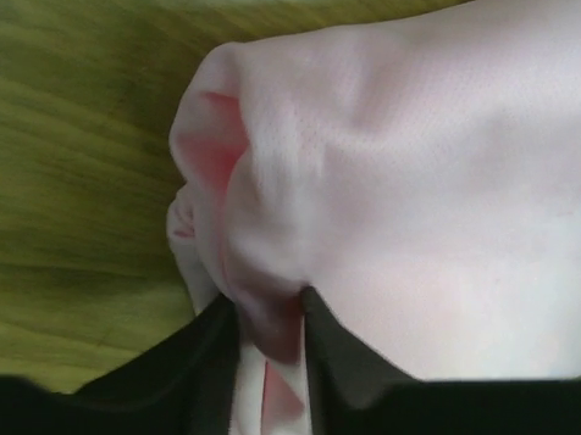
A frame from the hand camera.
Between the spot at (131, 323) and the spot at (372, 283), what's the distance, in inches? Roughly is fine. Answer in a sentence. I'd say 3 inches.
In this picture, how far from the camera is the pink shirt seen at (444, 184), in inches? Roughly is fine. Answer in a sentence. It's roughly 5 inches from the lens.
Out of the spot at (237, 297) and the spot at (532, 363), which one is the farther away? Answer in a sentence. The more distant is the spot at (532, 363).
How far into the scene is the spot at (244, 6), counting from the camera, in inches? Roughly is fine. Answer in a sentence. Its depth is about 5 inches.
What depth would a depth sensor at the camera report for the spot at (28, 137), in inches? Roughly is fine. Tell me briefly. Around 5 inches.
